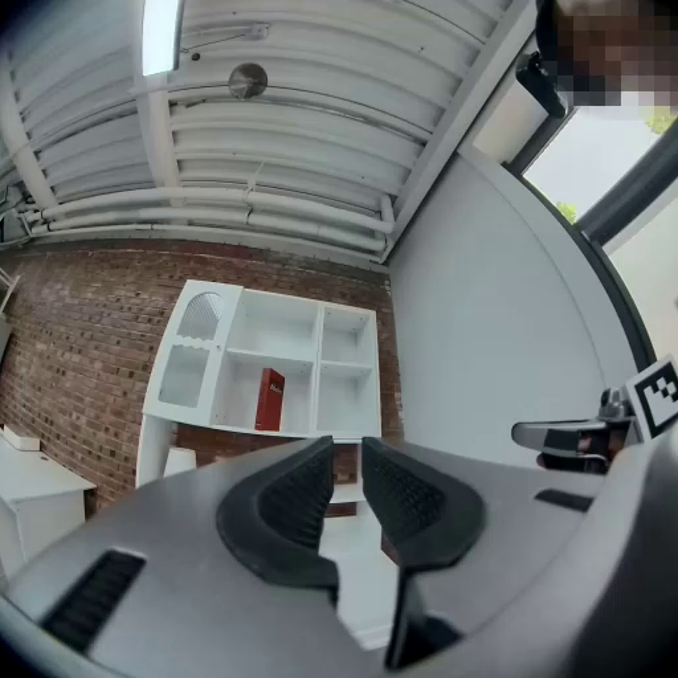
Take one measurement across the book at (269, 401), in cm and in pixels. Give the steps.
Physical size ~ 25.3 cm
Edge pixels: (267, 430), (273, 369)
Size in the image = sqrt((273 - 267)**2 + (430 - 369)**2) = 61 px
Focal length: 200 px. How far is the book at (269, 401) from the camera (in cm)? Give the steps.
Distance from the camera = focal length * physical size / size in the image = 200 * 25.3 / 61 = 83.0 cm
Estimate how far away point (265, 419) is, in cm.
72.4
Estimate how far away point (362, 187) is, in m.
1.362
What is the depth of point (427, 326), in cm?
114.6
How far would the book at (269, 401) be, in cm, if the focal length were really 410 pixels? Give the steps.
Distance from the camera = focal length * physical size / size in the image = 410 * 25.3 / 61 = 170.0 cm
